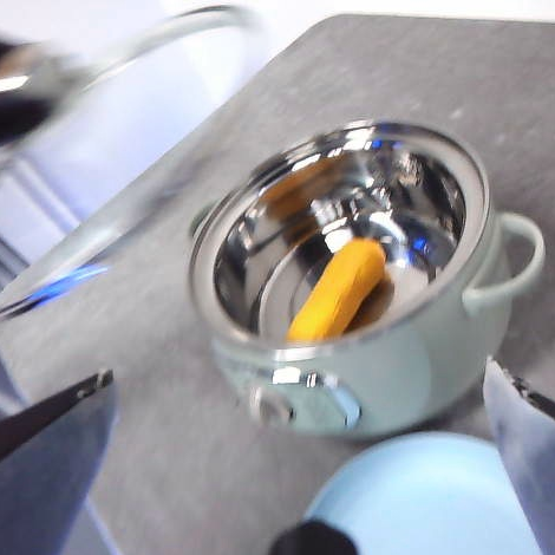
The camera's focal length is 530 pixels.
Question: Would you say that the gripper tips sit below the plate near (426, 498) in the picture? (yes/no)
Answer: No.

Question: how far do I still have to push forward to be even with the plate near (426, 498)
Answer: 0.181m.

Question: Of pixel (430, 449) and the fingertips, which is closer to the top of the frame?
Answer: The fingertips.

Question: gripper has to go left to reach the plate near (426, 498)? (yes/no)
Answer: No.

